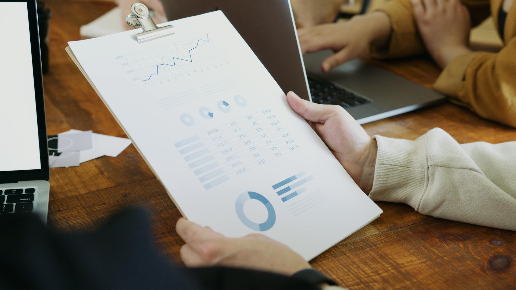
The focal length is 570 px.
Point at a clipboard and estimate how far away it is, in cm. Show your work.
Position in the image: (228, 124)
Opposite edges: (104, 36), (347, 235)
Size in the image = sqrt((347 - 104)**2 + (235 - 36)**2) = 314 px
Real size ~ 29.0 cm
Distance from the camera = focal length * real size / size in the image = 570 * 29.0 / 314 = 52.6 cm
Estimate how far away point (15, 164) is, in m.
0.544
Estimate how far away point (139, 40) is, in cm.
54.9
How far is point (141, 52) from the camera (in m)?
0.544
